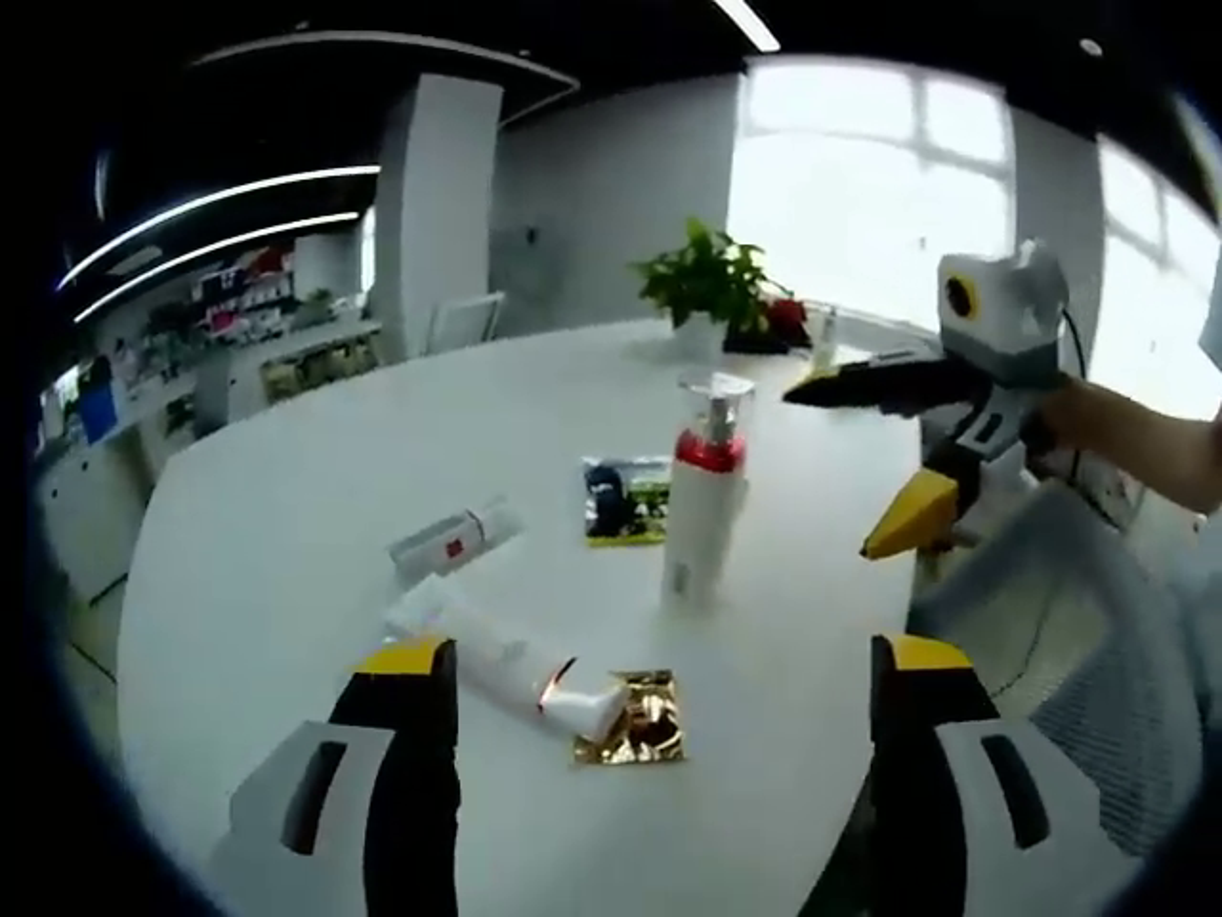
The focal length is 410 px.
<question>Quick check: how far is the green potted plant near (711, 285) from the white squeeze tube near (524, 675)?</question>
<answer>Just about 94.8 centimeters.</answer>
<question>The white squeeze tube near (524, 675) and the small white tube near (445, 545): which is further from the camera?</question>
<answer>The small white tube is farther.</answer>
